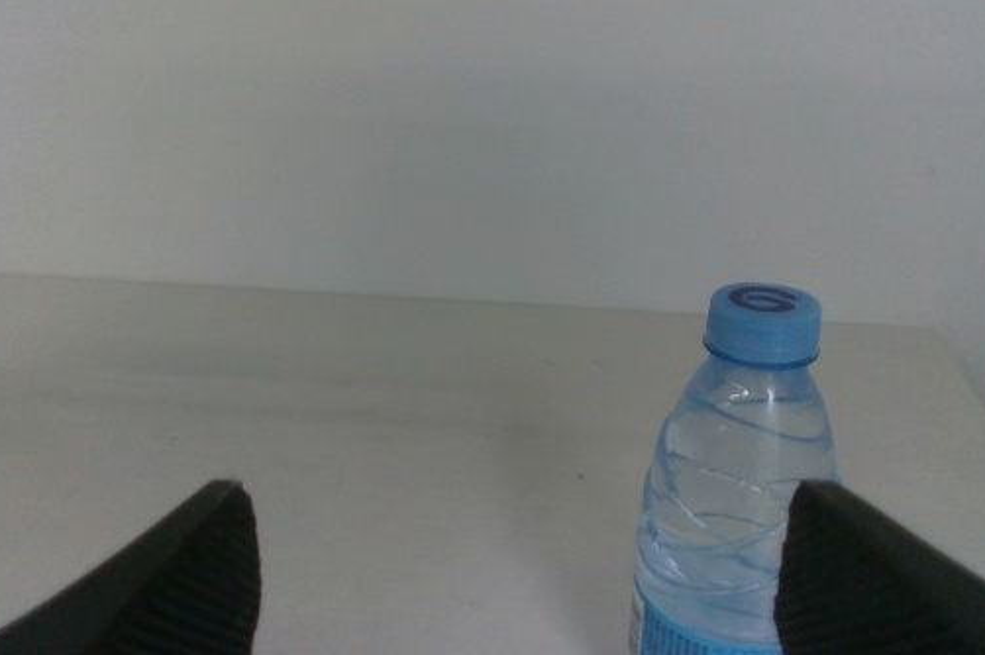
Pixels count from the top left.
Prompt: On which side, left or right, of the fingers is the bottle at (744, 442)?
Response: right

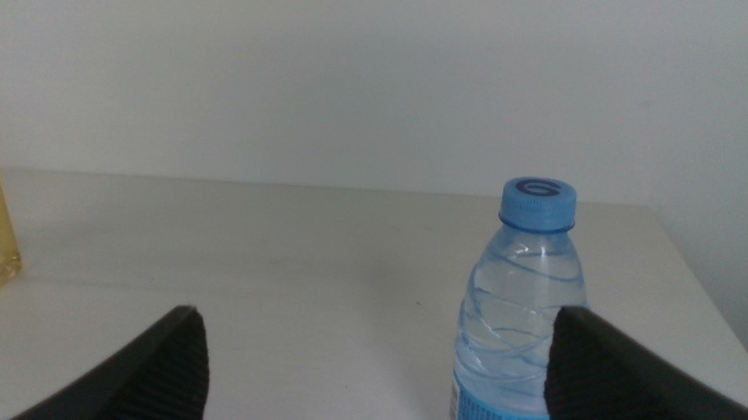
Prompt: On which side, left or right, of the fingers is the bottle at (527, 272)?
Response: right

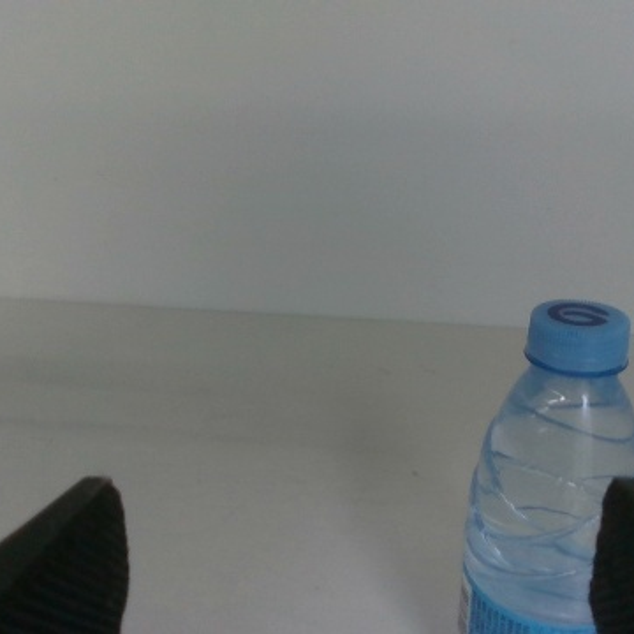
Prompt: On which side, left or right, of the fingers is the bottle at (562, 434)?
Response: right

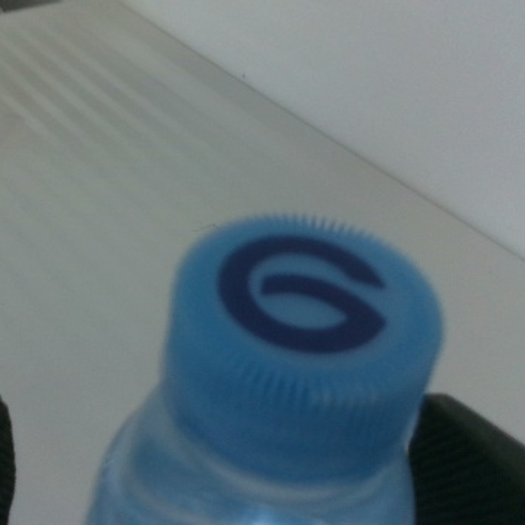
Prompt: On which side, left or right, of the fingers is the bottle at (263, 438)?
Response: right

